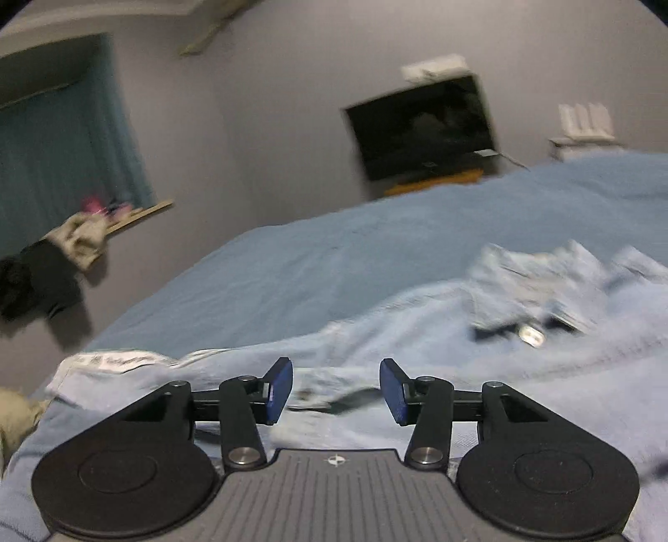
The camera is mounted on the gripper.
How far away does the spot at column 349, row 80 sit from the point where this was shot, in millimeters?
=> Around 1601 millimeters.
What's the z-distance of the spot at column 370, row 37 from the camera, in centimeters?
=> It's 140.2 centimeters away.
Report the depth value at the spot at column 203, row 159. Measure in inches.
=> Approximately 82.5 inches.
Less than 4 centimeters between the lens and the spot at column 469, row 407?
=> no
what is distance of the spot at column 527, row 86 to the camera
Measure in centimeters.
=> That's 113.7 centimeters.
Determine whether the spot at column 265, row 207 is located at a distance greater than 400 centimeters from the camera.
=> no
